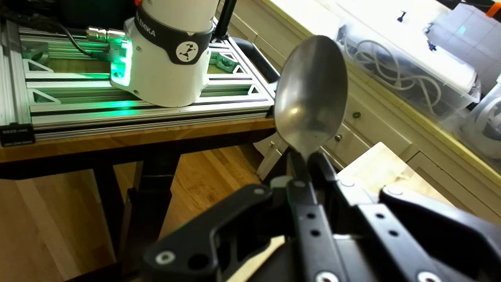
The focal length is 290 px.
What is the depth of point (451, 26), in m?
1.317
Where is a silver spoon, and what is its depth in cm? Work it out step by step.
Position in the image: (310, 92)
Endpoints: (277, 88), (346, 104)
Size in pixels = √((346 − 277)² + (104 − 88)²) = 71 px
Actual size ≈ 4.1 cm
Distance from the camera = focal length × actual size / size in pixels = 290 × 4.1 / 71 = 16.7 cm
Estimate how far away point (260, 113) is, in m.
0.646
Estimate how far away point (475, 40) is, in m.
1.269
